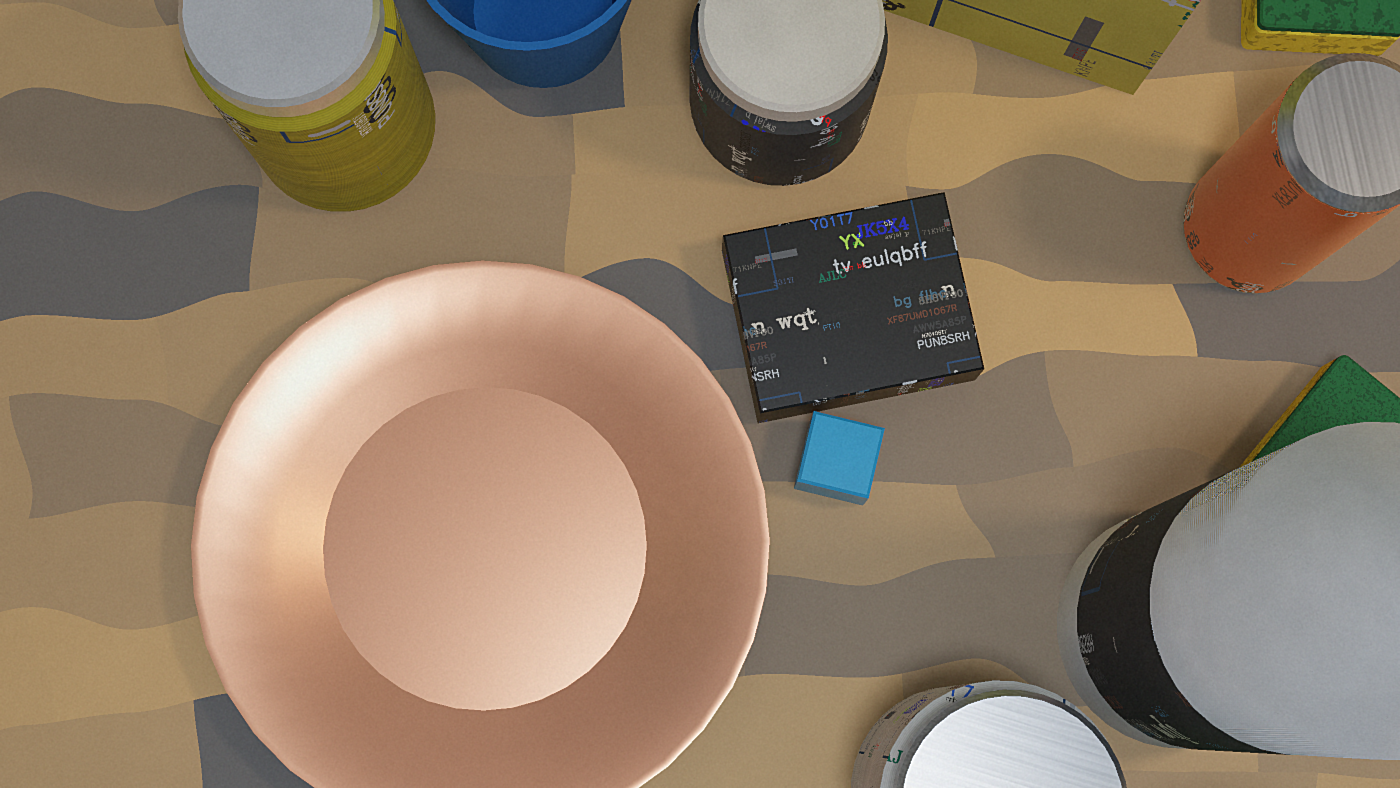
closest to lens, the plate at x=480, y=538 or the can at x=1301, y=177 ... the can
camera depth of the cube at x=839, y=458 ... 74.5 cm
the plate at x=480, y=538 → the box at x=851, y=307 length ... 16.2 cm
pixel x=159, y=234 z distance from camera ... 78.4 cm
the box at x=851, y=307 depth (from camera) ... 75.3 cm
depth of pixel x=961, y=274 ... 75.6 cm
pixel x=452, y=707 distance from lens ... 75.2 cm
